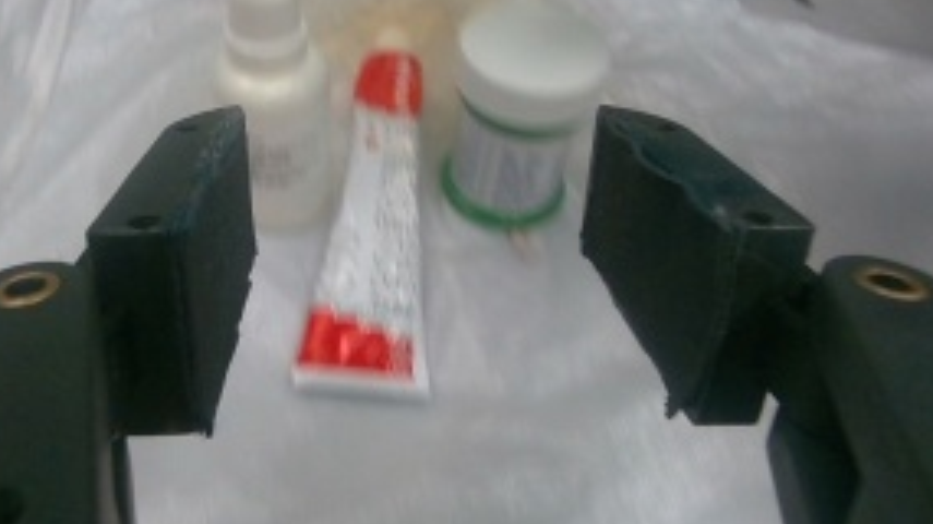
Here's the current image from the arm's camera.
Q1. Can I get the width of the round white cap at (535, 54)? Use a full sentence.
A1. The width of the round white cap at (535, 54) is 1.5 inches.

